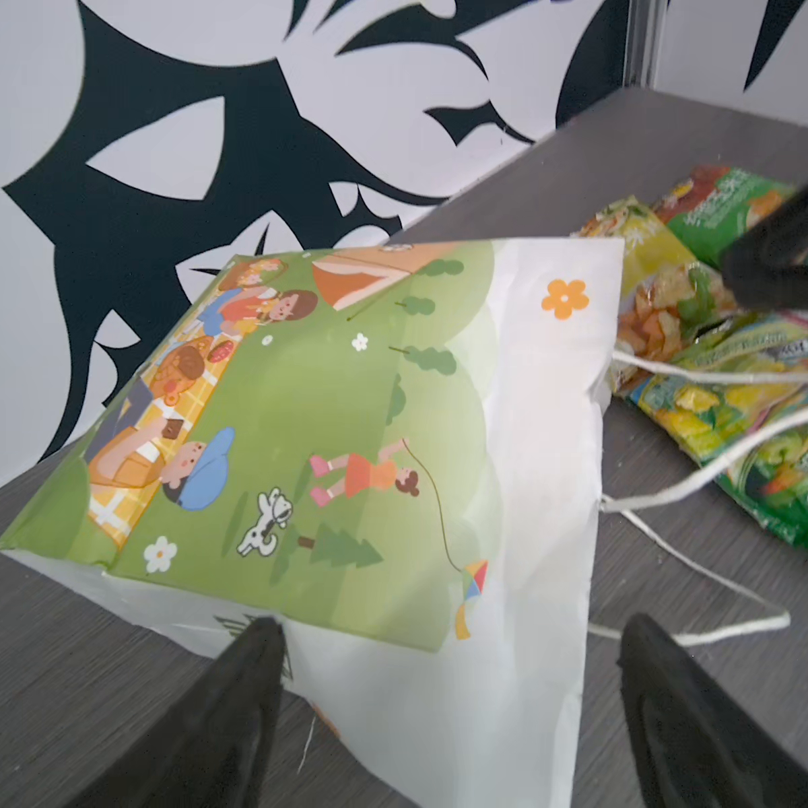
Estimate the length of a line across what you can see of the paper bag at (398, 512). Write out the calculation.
Actual size ~ 25.5 cm
Edge pixels: (45, 481), (597, 530)
Size in the image = sqrt((597 - 45)**2 + (530 - 481)**2) = 554 px
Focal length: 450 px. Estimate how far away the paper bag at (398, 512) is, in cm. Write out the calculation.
Distance = focal length * actual size / size in the image = 450 * 25.5 / 554 = 20.7 cm
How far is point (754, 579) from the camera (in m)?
0.246
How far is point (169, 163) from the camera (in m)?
0.384
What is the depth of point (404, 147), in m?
0.504
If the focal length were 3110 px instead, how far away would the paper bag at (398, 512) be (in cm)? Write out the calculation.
Distance = focal length * actual size / size in the image = 3110 * 25.5 / 554 = 143.1 cm
